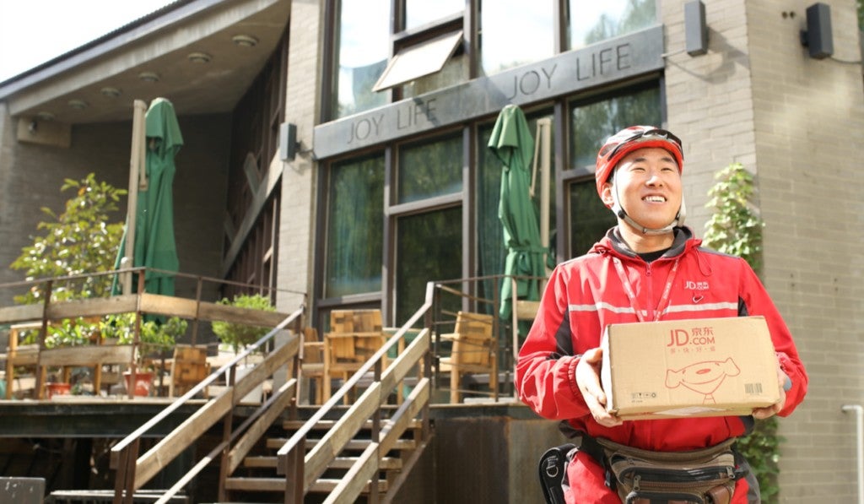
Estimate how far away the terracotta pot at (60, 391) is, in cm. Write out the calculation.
Endpoints: (45, 390), (71, 388)
Real span ≈ 24.7 cm
Span in the image = √((71 - 45)² + (390 - 388)²) = 26 px
Focal length ≈ 970 px
Distance from the camera = focal length · real span / span in the image = 970 · 24.7 / 26 = 921.5 cm
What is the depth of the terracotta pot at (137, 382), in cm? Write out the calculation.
Endpoints: (122, 375), (154, 375)
Real span ≈ 30.8 cm
Span in the image = 154 - 122 = 32 px
Distance from the camera = focal length · real span / span in the image = 970 · 30.8 / 32 = 933.6 cm
